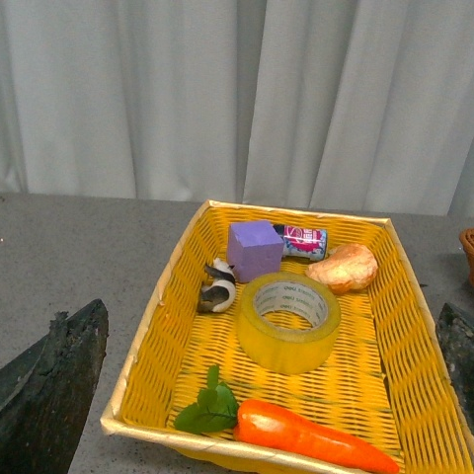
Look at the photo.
Any idea how far the basket near (383, 390) is from the tape near (284, 351) (inches)? No need to be exact.

4 in.

